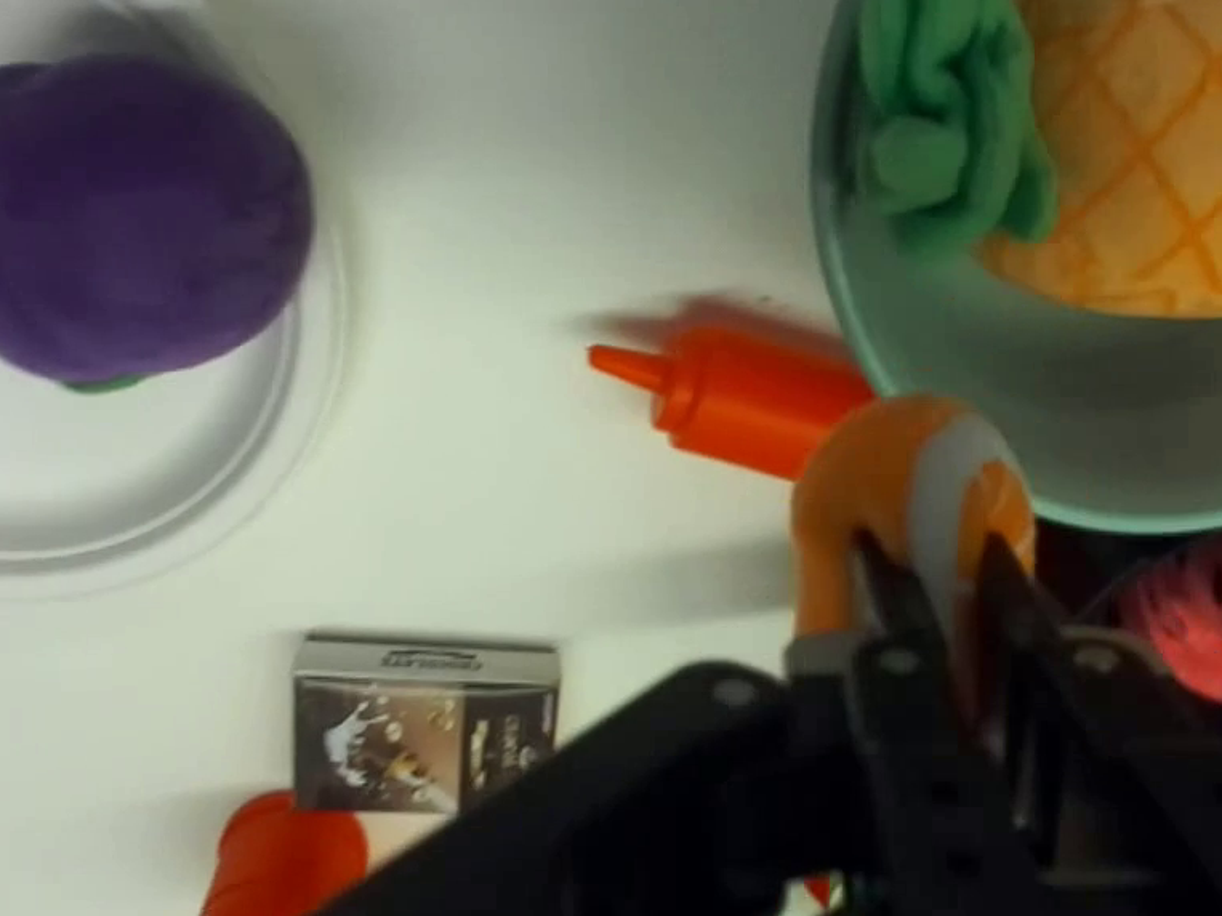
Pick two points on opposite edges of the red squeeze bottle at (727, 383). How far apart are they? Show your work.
Physical size ≈ 3.3 cm
Opposite edges: (708, 455), (742, 333)
Size in the image = √((742 - 708)² + (455 - 333)²) = 127 px
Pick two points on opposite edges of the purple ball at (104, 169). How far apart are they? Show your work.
Physical size ≈ 6.4 cm
Opposite edges: (92, 57), (128, 377)
Size in the image = √((128 - 92)² + (377 - 57)²) = 322 px
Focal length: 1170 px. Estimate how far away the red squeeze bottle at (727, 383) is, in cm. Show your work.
Depth = focal length × physical size / size in the image = 1170 × 3.3 / 127 = 30.4 cm
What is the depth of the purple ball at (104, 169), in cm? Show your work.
Depth = focal length × physical size / size in the image = 1170 × 6.4 / 322 = 23.3 cm
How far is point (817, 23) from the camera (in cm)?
29.5
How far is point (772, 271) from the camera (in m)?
0.32
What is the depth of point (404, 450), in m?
0.33
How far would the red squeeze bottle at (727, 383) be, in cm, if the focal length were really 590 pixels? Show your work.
Depth = focal length × physical size / size in the image = 590 × 3.3 / 127 = 15.3 cm
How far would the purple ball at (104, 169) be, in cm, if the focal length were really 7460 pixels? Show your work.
Depth = focal length × physical size / size in the image = 7460 × 6.4 / 322 = 148.3 cm
